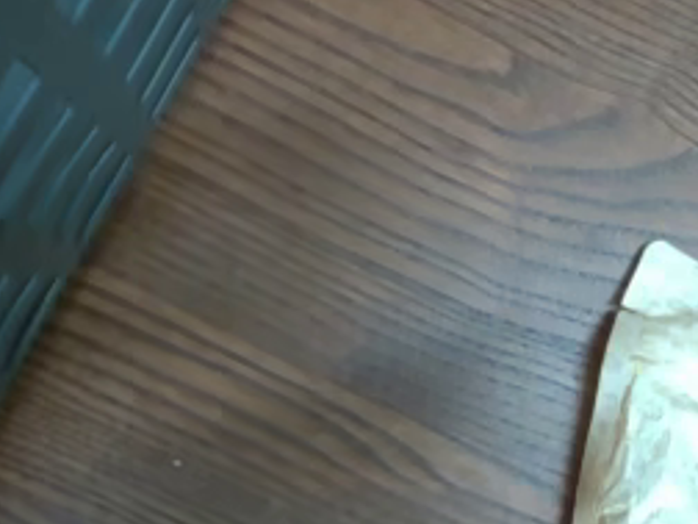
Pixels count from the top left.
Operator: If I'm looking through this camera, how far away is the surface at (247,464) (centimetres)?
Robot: Its depth is about 28.9 centimetres.
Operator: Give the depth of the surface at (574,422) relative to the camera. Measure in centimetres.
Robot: Its depth is about 28.4 centimetres.
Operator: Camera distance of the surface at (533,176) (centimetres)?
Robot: The depth is 29.2 centimetres.
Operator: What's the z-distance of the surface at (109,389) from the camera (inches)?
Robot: 11.5 inches.
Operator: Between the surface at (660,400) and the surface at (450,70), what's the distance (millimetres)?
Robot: Around 126 millimetres, point to point.
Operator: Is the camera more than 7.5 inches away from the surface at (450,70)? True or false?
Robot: True.
